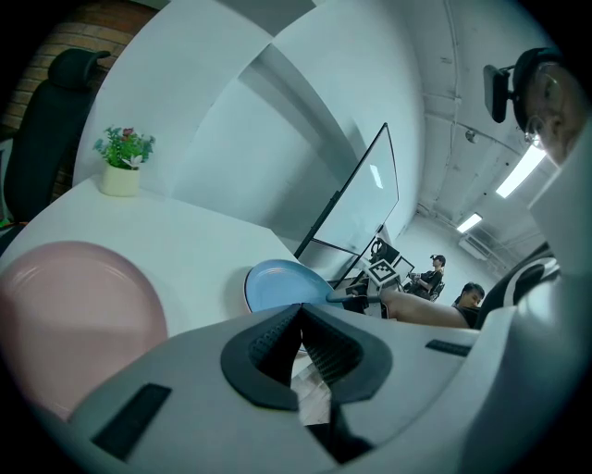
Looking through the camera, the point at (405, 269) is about 248.0cm away.
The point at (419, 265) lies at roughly 370.5cm from the camera.
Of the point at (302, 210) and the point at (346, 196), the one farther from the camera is the point at (302, 210).
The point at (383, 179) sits 102.6cm from the camera.
